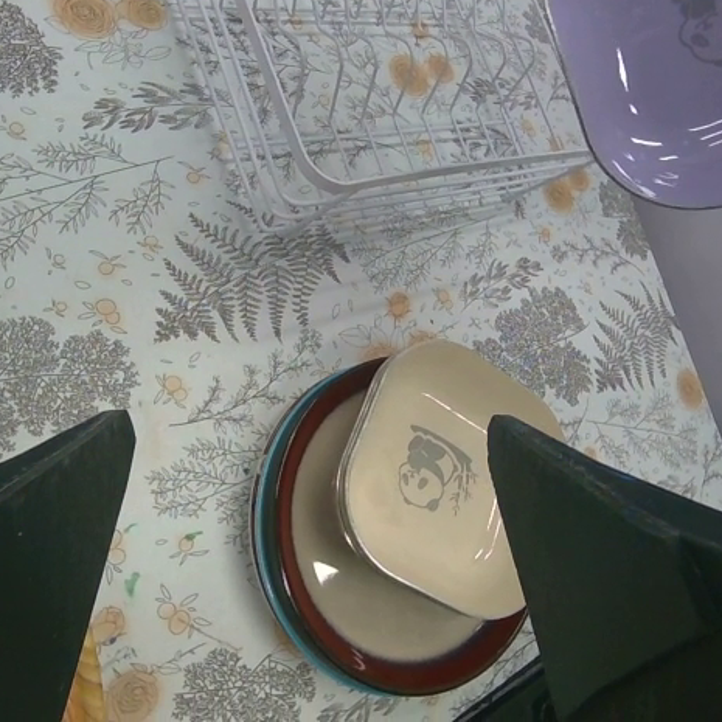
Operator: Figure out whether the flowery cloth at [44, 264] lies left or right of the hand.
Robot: left
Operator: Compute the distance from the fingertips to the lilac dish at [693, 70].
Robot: 23.1 cm
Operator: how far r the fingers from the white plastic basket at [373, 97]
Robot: 41.5 cm
